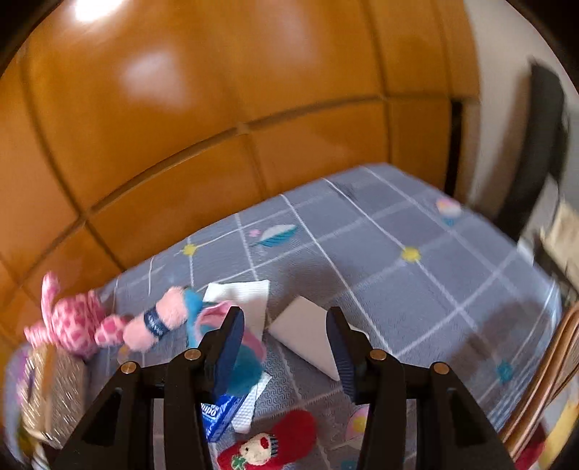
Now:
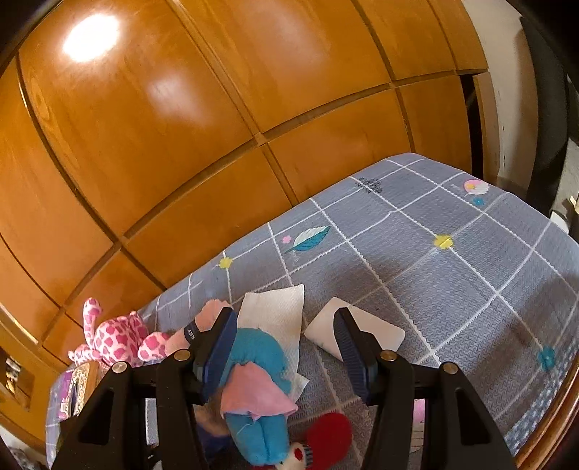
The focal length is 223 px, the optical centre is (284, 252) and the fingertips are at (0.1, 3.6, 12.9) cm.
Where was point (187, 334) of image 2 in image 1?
[147, 321]
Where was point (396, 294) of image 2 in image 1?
[361, 298]
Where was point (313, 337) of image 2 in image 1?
[277, 333]
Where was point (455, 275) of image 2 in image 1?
[420, 287]
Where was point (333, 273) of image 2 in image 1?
[300, 272]
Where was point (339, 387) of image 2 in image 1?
[303, 385]
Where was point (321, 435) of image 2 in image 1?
[287, 431]
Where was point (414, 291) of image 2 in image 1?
[379, 298]
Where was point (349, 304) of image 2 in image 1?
[316, 304]
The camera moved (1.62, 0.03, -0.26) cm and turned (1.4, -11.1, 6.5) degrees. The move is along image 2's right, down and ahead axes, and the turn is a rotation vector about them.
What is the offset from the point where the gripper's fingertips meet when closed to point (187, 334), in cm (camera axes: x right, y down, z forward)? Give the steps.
In image 1: (147, 321)
Lens distortion: too large to triangulate
Depth by eye: about 29.0 cm
Right of the camera: about -14.3 cm
Down from the camera: about 12.2 cm
Offset = (right, down, depth) - fingertips = (-14.3, 12.2, 29.0) - (0.1, 3.6, 12.9) = (-14.4, 8.6, 16.1) cm
If I closed now, would that point be between the fingertips? no
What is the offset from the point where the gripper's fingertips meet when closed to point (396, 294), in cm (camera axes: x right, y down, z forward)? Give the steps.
In image 1: (361, 298)
Lens distortion: too large to triangulate
Depth by eye: about 23.4 cm
Right of the camera: about 13.1 cm
Down from the camera: about 4.9 cm
Offset = (right, down, depth) - fingertips = (13.1, 4.9, 23.4) - (0.1, 3.6, 12.9) = (13.0, 1.3, 10.5) cm
If I closed now, would that point be between the fingertips? no
